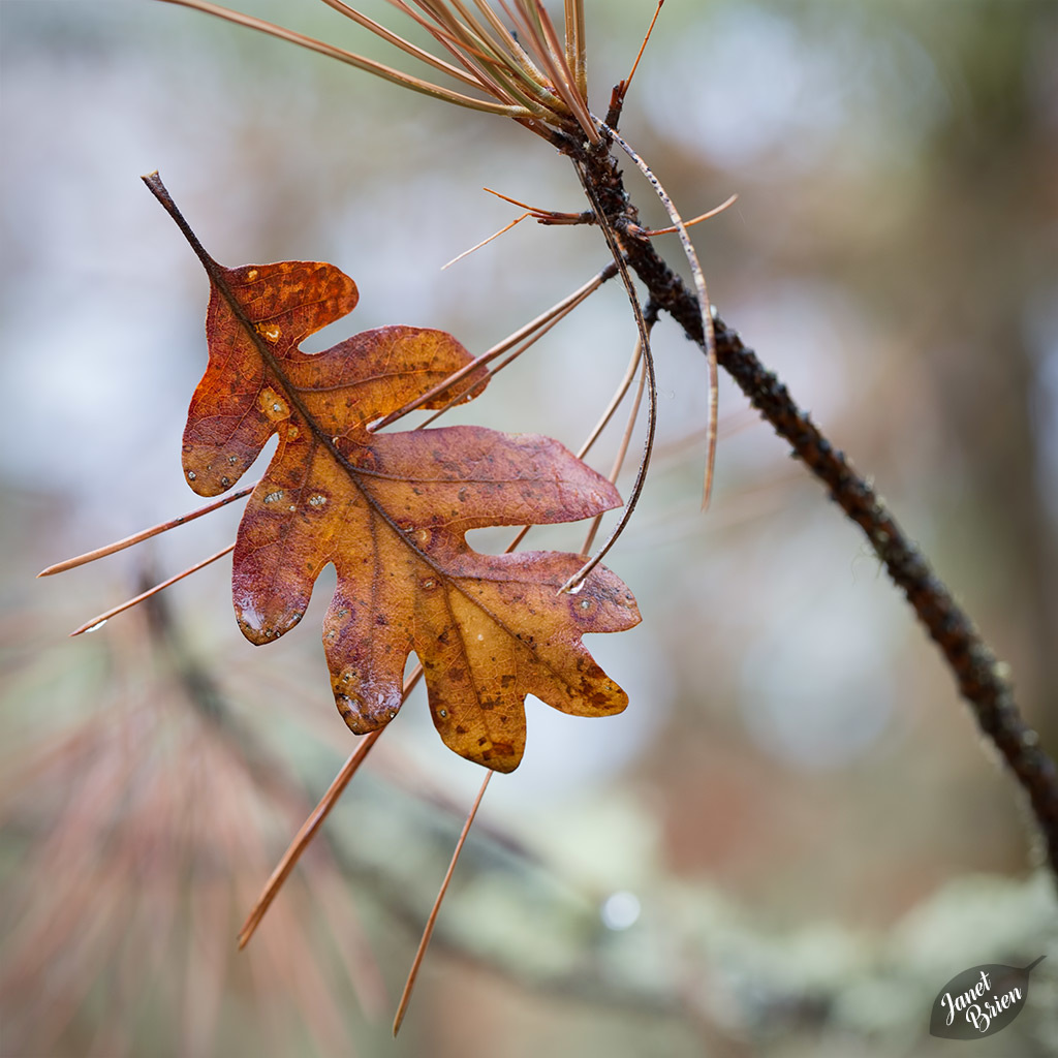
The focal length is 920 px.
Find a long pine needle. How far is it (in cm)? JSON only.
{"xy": [436, 909], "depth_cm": 18.7}
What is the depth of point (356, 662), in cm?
16.7
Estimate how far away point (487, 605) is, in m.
0.17
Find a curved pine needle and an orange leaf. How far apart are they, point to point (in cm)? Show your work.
Curved pine needle: pixel (651, 385), depth ≈ 16.6 cm
Orange leaf: pixel (394, 515), depth ≈ 17.7 cm
Offset in the image plane ≈ 5.3 cm
Depth offset = 17.7 − 16.6 = 1.1 cm
Total distance = √(offset in the image plane² + depth offset²) = √(5.3² + 1.1²) = 5.4 cm
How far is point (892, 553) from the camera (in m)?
0.24
